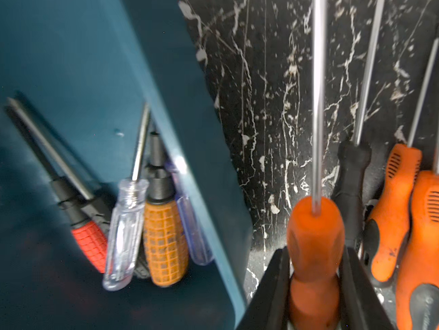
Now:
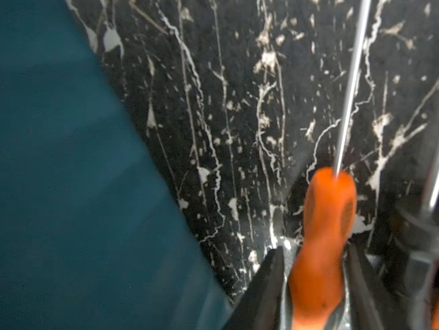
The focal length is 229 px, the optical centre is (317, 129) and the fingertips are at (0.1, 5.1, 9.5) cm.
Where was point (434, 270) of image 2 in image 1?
[360, 177]
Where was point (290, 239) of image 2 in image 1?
[297, 184]
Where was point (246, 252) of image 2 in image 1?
[267, 196]
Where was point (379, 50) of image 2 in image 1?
[353, 66]
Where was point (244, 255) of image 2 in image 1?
[266, 198]
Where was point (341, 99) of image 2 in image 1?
[332, 93]
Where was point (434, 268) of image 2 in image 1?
[360, 175]
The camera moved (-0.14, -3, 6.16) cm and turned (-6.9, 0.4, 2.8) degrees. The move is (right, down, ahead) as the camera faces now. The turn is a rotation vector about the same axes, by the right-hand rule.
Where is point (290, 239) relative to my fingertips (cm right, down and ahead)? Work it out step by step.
In image 1: (297, 184)
Lens distortion: small
Without the rotation = (297, 184) rotated by (6.9, -0.4, -2.8) degrees = (298, 156)
Shift in y = 156 - 239 = -83 px
Pixels from centre = 156 - 129 = 27 px
Depth = (focal length * move down - pixels from centre * move ahead) / shift = (229 * (-3) - 27 * 6.16) / (-83) = (-687 - 166.32) / (-83) = -853.32 / (-83) = 10.3 cm
Right of the camera: about -1.2 cm
Down from the camera: about 4.6 cm
Offset = (right, down, depth) - fingertips = (-1.2, 4.6, 10.3) - (0.1, 5.1, 9.5) = (-1.3, -0.5, 0.8) cm
Between the fingers? maybe
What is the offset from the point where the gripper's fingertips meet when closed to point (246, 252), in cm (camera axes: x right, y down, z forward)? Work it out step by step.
In image 1: (267, 196)
Lens distortion: small
Without the rotation = (267, 196) rotated by (6.9, -0.4, -2.8) degrees = (269, 169)
Shift in y = 169 - 252 = -83 px
Pixels from centre = 169 - 129 = 40 px
Depth = (focal length * move down - pixels from centre * move ahead) / shift = (229 * (-3) - 40 * 6.16) / (-83) = (-687 - 246.4) / (-83) = -933.4 / (-83) = 11.2 cm
Right of the camera: about -3.5 cm
Down from the camera: about 5.6 cm
Offset = (right, down, depth) - fingertips = (-3.5, 5.6, 11.2) - (0.1, 5.1, 9.5) = (-3.6, 0.5, 1.7) cm
Between the fingers? maybe
